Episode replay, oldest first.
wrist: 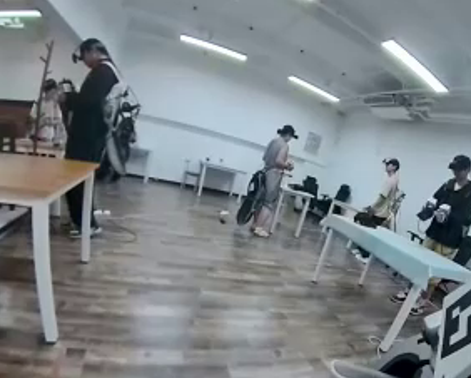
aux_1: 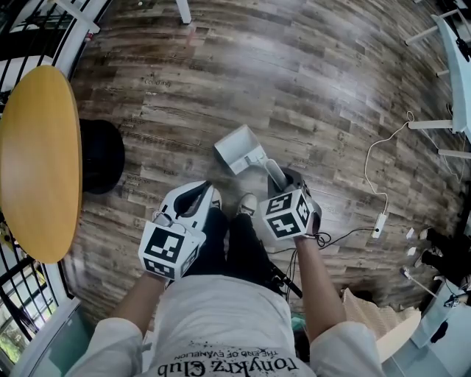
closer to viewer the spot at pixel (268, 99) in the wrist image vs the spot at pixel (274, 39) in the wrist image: the spot at pixel (274, 39) in the wrist image
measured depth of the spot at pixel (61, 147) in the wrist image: 2.61 m
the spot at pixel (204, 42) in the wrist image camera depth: 4.43 m
